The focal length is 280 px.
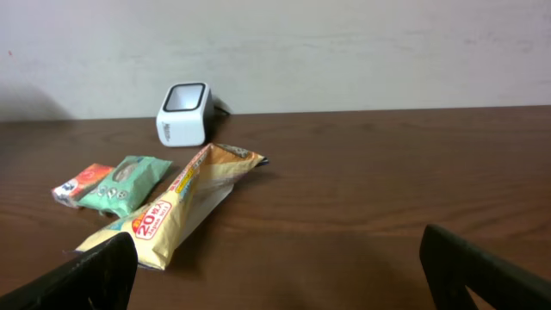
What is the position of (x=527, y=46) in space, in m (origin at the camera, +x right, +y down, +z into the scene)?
(0.464, -0.196, 0.505)

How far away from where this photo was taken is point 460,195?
0.346 metres

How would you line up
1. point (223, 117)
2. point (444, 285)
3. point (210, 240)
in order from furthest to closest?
point (223, 117), point (210, 240), point (444, 285)

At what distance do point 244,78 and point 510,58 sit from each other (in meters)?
0.513

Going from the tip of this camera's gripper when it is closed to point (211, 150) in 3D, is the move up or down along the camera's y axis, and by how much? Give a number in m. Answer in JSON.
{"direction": "up", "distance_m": 0.039}

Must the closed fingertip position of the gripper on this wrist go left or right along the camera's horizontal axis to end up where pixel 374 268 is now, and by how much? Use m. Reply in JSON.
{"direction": "right", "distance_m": 0.100}

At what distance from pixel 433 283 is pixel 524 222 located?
1.020 feet

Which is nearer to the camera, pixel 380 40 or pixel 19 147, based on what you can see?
pixel 380 40

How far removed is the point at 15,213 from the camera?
394mm

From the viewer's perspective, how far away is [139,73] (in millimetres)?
616

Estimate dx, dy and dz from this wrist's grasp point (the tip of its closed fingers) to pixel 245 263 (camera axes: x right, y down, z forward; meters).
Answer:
(-0.028, 0.079, 0.196)

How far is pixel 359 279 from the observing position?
0.262m

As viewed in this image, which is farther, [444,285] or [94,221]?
[94,221]

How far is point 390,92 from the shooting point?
1.884ft

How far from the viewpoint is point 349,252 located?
0.289 metres

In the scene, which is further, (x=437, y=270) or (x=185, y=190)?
(x=185, y=190)

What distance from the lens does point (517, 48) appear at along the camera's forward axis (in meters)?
0.508

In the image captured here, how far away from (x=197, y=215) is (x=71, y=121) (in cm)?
55.0

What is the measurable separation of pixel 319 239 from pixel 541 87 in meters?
0.569

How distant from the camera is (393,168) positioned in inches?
16.06

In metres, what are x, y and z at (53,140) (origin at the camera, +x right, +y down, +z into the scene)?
(-0.477, -0.028, 0.603)

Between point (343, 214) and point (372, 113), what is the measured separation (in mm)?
312

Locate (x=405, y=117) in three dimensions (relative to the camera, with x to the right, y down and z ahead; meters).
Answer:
(0.260, -0.071, 0.548)

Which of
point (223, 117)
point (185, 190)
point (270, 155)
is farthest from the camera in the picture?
point (223, 117)

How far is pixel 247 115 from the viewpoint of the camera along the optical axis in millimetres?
621

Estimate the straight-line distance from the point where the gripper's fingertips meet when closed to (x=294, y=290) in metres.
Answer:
0.190

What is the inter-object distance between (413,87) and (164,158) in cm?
50.4
